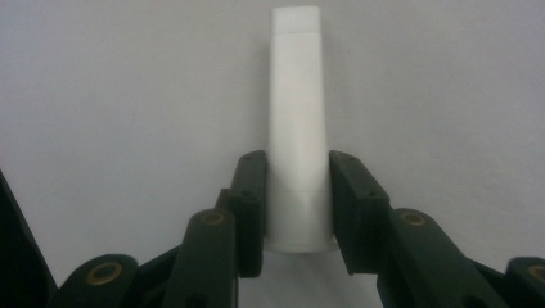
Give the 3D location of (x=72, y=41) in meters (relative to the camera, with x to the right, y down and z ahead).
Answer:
(-0.092, -0.052, 0.128)

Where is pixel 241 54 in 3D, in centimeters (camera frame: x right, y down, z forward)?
(-1.4, -4.5, 12.5)

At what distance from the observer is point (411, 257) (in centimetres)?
5.3

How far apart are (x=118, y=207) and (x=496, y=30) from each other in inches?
7.17

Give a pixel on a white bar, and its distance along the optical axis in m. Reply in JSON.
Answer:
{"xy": [296, 96], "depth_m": 0.083}

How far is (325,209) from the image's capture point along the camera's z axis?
0.076m

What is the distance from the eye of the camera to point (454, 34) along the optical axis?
12.5 cm

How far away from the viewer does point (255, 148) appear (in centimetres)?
11.8

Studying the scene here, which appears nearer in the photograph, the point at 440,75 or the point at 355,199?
the point at 355,199

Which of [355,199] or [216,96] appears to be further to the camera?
[216,96]

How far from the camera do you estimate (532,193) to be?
0.113 m

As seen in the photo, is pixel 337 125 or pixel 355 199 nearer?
pixel 355 199

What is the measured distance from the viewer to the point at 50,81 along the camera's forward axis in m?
0.125

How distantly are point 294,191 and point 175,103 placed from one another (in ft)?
0.245

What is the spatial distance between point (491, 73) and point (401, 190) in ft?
0.218

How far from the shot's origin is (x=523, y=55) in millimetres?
122

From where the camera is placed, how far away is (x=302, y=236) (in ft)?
0.238

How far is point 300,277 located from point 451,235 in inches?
2.48
